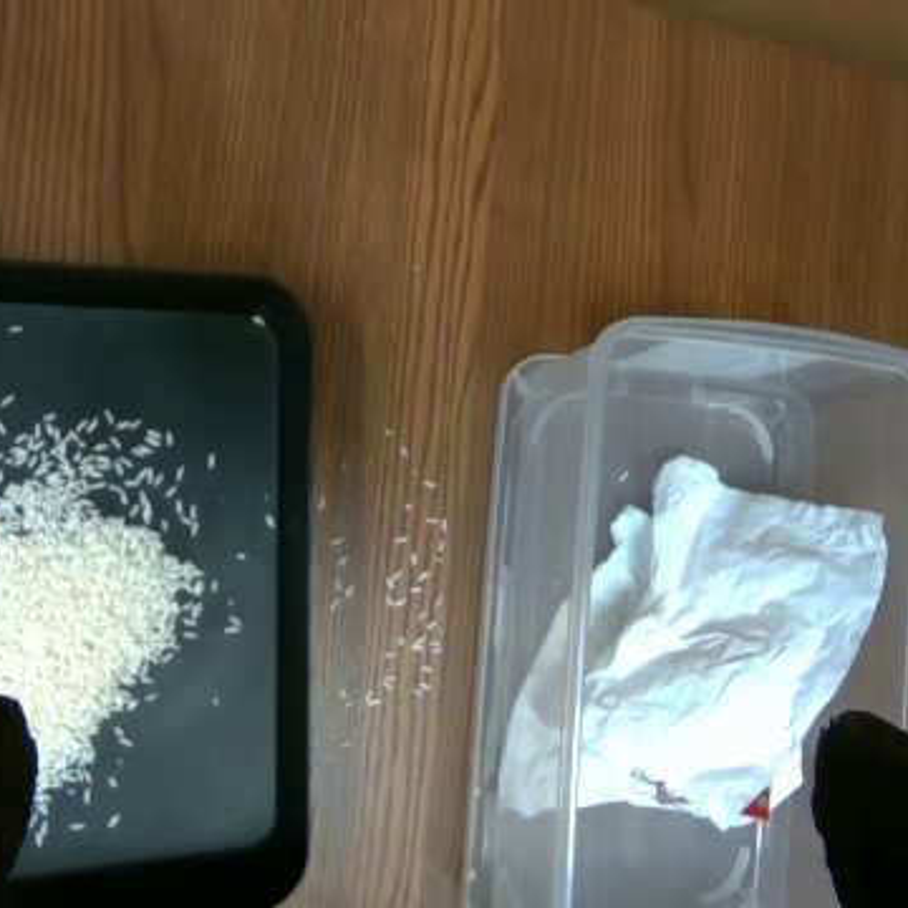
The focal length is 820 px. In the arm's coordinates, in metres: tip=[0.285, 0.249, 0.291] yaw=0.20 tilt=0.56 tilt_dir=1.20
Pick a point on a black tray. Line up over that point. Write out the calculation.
Black tray: pixel (165, 349)
Going straight down, the gripper lands at: (219, 533)
Offset right in the image ≈ -0.025 m
Offset up in the image ≈ 0.085 m
Image right, in the arm's axes = (cos(yaw), sin(yaw)) = (cos(0.20), sin(0.20)) = (0.980, 0.199)
Image up, in the arm's axes = (-sin(yaw), cos(yaw)) = (-0.199, 0.980)
Move = offset right * image right + offset up * image up = -0.025 * (0.980, 0.199) + 0.085 * (-0.199, 0.980) = (-0.041, 0.078) m
Goal = tip + move = (0.285, 0.249) + (-0.041, 0.078) = (0.244, 0.327) m
Length of the move = sqrt((-0.041)^2 + 0.078^2) = 0.088 m
Already lined up (within 0.02 m)? 0.088 >= 0.02, so no
